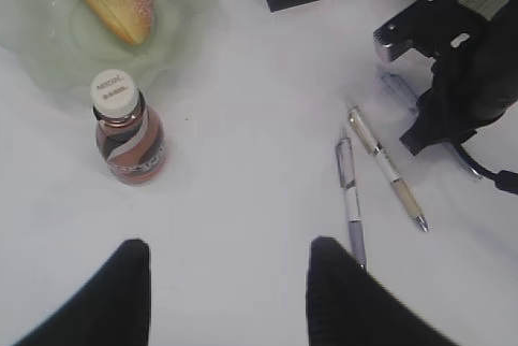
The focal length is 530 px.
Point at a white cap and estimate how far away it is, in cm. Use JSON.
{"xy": [113, 89], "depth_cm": 36.5}
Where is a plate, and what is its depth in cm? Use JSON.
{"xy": [43, 23], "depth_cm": 54.7}
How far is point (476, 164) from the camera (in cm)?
49.1
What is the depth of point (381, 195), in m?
0.518
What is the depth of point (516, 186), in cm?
44.6
